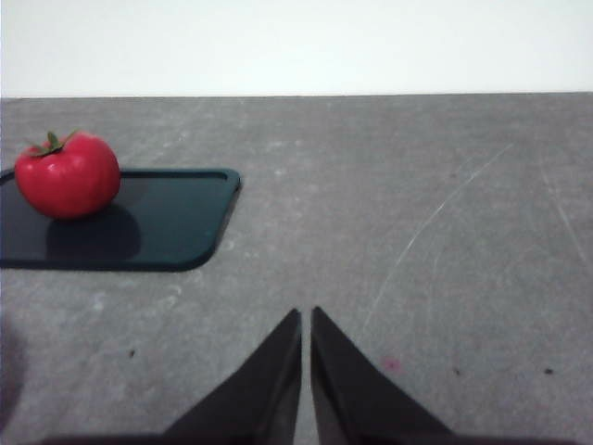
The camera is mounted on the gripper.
Relative to the camera, the spot at [401, 359] sits at a depth of 251 millimetres.
Of the spot at [332, 403] and the tomato @ [67, 174], the lower depth value goes to the spot at [332, 403].
With the spot at [546, 253] set to zero depth, the spot at [199, 85] sits at 356 millimetres.
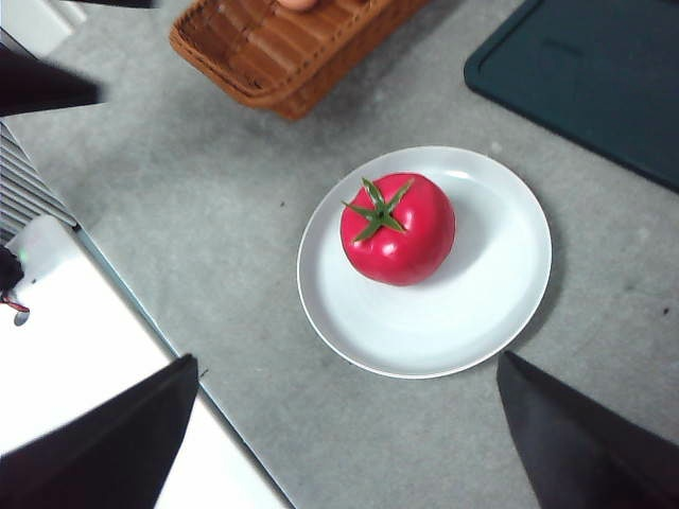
Relative to the camera, the spot at [294, 312] sits at a depth of 383 millimetres.
With the spot at [177, 397] set to zero depth, the spot at [551, 218] sits at 239 millimetres.
